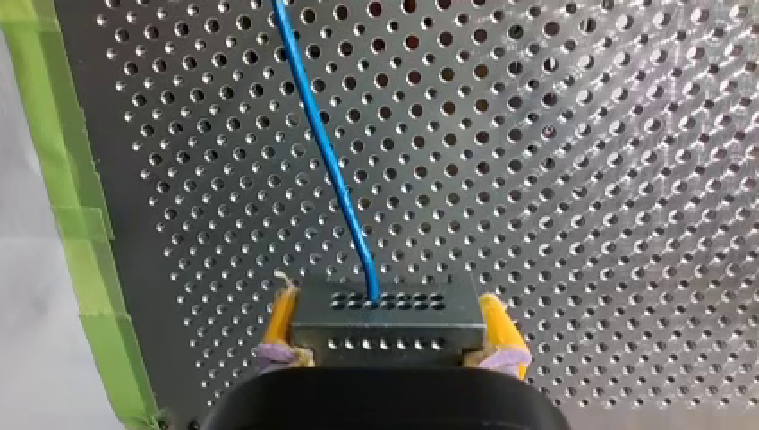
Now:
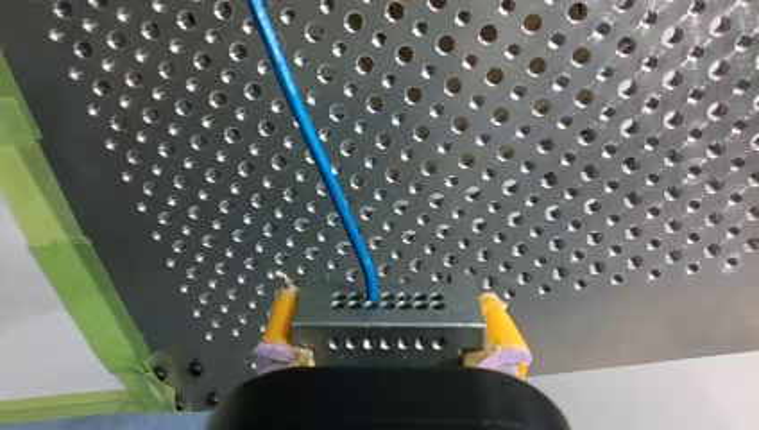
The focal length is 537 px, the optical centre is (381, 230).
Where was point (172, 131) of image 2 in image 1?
[218, 250]
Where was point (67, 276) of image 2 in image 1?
[105, 340]
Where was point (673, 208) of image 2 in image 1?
[573, 357]
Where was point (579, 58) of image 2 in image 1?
[516, 248]
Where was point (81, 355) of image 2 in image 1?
[98, 403]
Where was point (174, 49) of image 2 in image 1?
[234, 197]
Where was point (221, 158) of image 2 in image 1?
[251, 273]
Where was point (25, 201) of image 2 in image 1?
[88, 280]
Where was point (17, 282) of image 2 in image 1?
[60, 338]
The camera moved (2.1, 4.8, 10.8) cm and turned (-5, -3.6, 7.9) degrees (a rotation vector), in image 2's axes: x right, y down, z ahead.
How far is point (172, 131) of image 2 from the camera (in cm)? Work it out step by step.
Match in image 1: (218, 250)
Lens distortion: small
Corrected for the turn = (218, 250) rotated by (5, 3.6, -7.9) degrees = (255, 223)
Disparity in y = 223 - 131 = 92 px
Pixels from centre = 223 - 230 = -7 px
Depth = (focal length * move down - pixels from centre * move ahead) / disparity = (537 * 4.8 - (-7) * 10.8) / 92 = (2577.6 - (-75.6)) / 92 = 2653.2 / 92 = 28.8 cm
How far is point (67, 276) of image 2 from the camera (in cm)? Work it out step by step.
Match in image 1: (105, 340)
Lens distortion: small
Corrected for the turn = (105, 340) rotated by (5, 3.6, -7.9) degrees = (164, 322)
Disparity in x = 164 - 67 = 97 px
Pixels from centre = 164 - 381 = -217 px
Depth = (focal length * move right - pixels from centre * move ahead) / disparity = (537 * 2.1 - (-217) * 10.8) / 97 = (1127.7 - (-2343.6)) / 97 = 3471.3 / 97 = 35.8 cm
